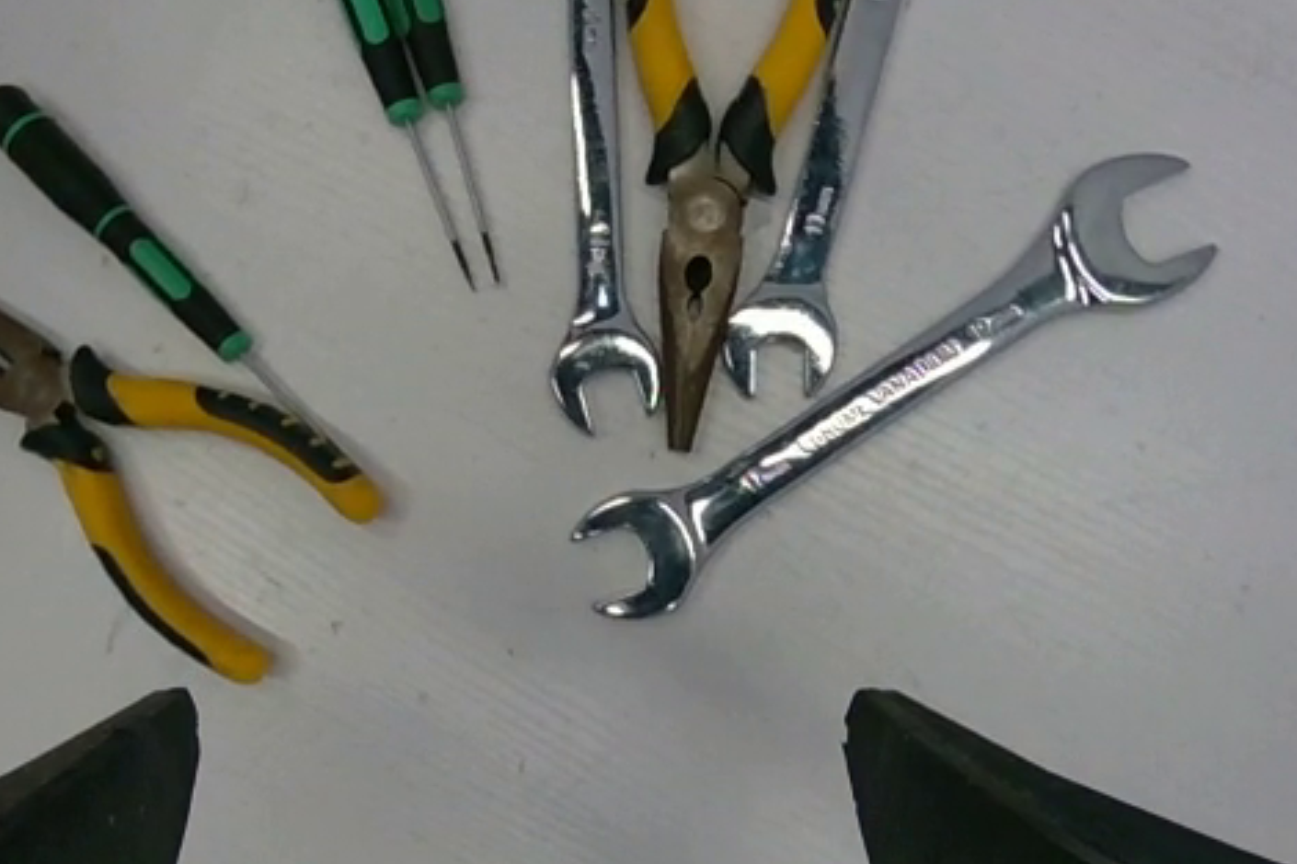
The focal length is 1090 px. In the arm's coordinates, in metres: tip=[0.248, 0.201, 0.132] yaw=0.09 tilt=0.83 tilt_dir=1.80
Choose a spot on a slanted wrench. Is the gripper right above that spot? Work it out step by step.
Slanted wrench: pixel (889, 387)
Where the gripper would land: (598, 622)
Error right in the picture ~ 0.076 m
Error up in the picture ~ 0.061 m
Picture right, in the arm's axes = (cos(yaw), sin(yaw)) = (cos(0.09), sin(0.09)) = (0.996, 0.090)
Picture up, in the arm's axes = (-sin(yaw), cos(yaw)) = (-0.090, 0.996)
Move = error right * picture right + error up * picture up = 0.076 * (0.996, 0.090) + 0.061 * (-0.090, 0.996) = (0.070, 0.068) m
Goal = tip + move = (0.248, 0.201) + (0.070, 0.068) = (0.318, 0.269) m
Length of the move = sqrt(0.070**2 + 0.068**2) = 0.098 m
Lined up (within 0.02 m)? 0.098 >= 0.02, so no
